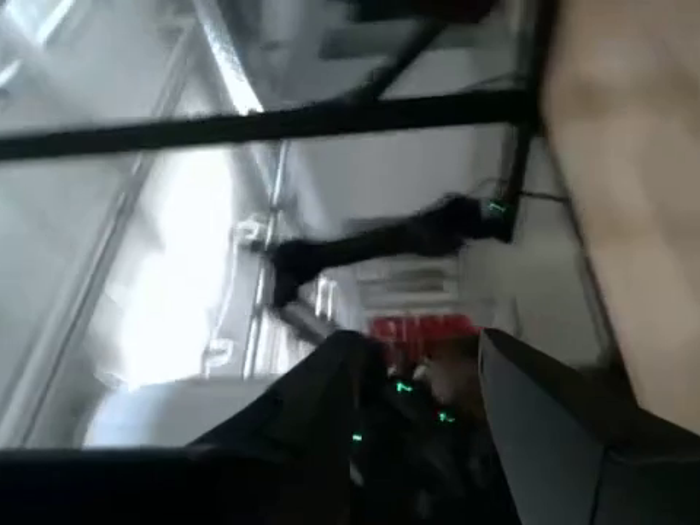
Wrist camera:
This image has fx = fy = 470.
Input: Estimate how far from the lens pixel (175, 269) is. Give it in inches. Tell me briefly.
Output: The distance from the camera to pixel (175, 269) is 135.3 in.
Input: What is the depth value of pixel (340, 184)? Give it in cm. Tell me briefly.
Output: In this image, the depth of pixel (340, 184) is roughly 402.4 cm.
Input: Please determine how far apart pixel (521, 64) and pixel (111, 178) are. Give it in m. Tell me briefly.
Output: distance from pixel (521, 64) to pixel (111, 178) is roughly 2.798 m
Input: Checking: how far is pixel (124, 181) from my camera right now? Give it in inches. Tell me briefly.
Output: Looking through the camera, pixel (124, 181) is about 109.2 in away.
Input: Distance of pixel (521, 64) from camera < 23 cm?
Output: no
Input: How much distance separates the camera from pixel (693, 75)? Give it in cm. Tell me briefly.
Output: Pixel (693, 75) sits 25.9 cm from the camera.
